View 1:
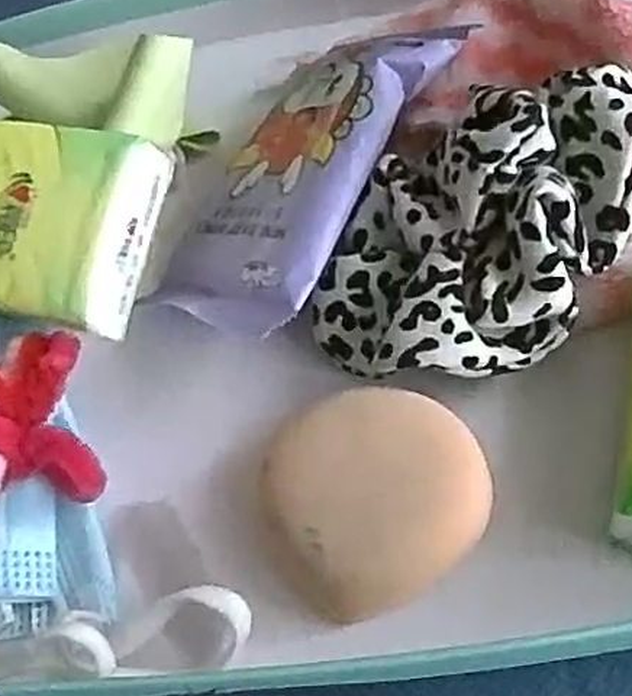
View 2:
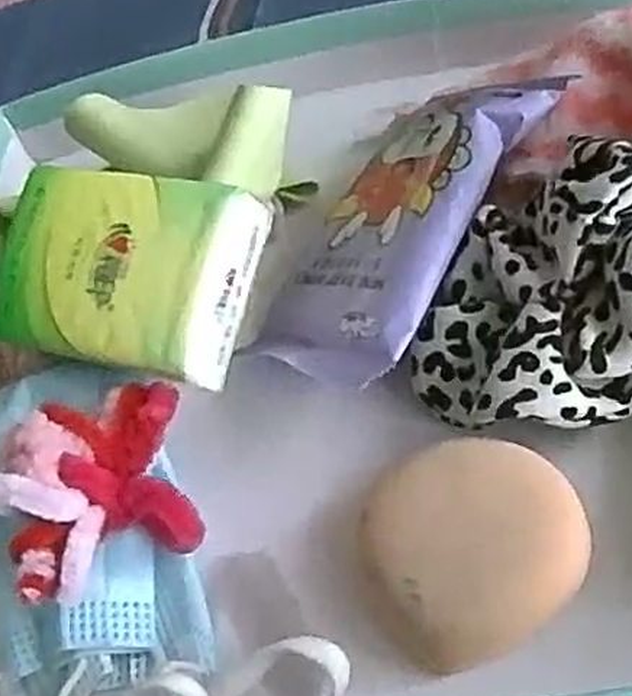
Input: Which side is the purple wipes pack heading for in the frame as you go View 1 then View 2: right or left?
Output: right
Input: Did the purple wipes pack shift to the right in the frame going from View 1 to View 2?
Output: yes
